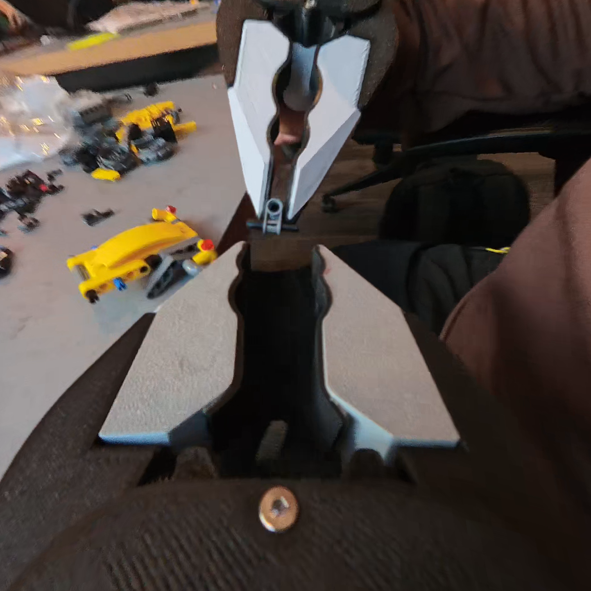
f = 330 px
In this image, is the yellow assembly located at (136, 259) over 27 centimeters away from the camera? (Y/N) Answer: N
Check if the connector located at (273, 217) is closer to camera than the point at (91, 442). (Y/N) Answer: N
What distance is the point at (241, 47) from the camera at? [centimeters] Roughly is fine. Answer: 15 centimeters
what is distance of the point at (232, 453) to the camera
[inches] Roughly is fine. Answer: 6 inches
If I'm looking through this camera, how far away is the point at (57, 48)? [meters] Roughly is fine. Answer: 0.65 meters
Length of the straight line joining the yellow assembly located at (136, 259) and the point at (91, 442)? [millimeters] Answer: 161 millimeters
